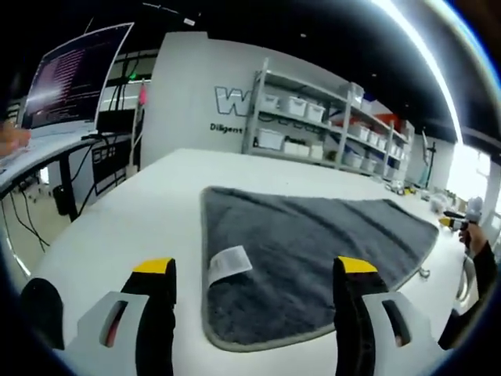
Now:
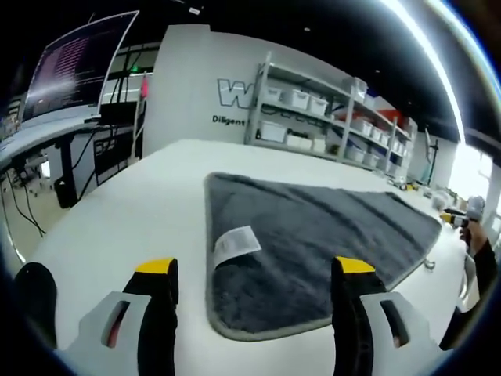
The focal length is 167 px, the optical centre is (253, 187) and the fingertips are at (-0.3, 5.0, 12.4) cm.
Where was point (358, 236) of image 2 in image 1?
[352, 248]
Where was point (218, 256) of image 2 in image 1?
[212, 274]
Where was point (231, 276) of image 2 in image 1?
[224, 293]
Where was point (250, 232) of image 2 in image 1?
[242, 252]
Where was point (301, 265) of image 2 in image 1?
[293, 280]
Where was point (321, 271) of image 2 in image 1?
[311, 286]
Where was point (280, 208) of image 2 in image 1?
[275, 222]
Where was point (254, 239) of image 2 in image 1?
[246, 258]
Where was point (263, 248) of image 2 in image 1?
[254, 267]
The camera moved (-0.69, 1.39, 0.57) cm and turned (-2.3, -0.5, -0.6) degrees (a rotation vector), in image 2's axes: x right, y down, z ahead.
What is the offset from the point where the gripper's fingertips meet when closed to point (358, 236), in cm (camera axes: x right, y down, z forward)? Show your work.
In image 1: (352, 248)
Lens distortion: too large to triangulate
Depth ≈ 22.1 cm
Right of the camera ≈ 16.9 cm
Down from the camera ≈ 7.8 cm
Offset = (right, down, depth) − fingertips = (16.9, 7.8, 22.1) − (-0.3, 5.0, 12.4) = (17.2, 2.8, 9.7) cm
Between the fingers? no
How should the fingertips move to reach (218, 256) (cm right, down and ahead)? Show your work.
In image 1: (212, 274)
Lens distortion: too large to triangulate
Depth ≈ 13.4 cm
Right of the camera ≈ -3.0 cm
Down from the camera ≈ 6.0 cm
Offset = (right, down, depth) − fingertips = (-3.0, 6.0, 13.4) − (-0.3, 5.0, 12.4) = (-2.7, 1.0, 1.0) cm
Between the fingers? maybe
